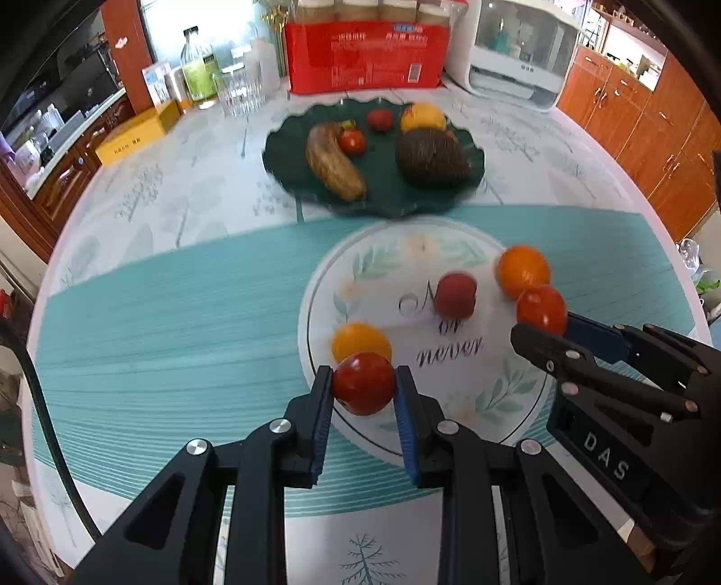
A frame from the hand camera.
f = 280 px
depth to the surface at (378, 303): 20.2 cm
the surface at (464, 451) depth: 6.6 cm
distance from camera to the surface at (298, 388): 17.4 cm
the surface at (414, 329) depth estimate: 19.3 cm
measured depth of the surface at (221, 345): 18.5 cm
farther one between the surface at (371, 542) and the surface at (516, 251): the surface at (516, 251)
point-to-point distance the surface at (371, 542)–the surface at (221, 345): 17.3 cm
